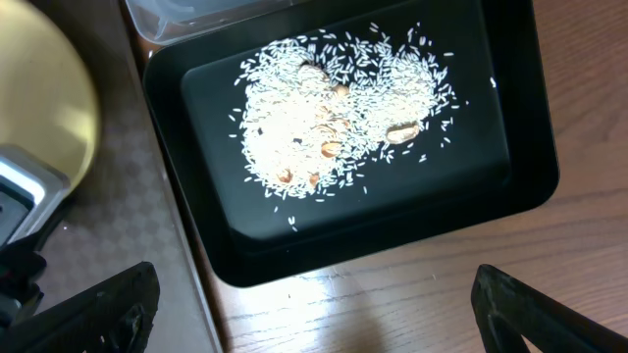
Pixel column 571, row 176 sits 274 mm from the camera.
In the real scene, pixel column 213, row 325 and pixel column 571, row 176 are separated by 347 mm, point to point.
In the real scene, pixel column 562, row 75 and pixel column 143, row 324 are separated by 330 mm, point to point.
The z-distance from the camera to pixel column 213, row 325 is 295 mm.
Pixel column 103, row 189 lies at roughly 273 mm from the camera.
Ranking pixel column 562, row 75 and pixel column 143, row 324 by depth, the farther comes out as pixel column 562, row 75.
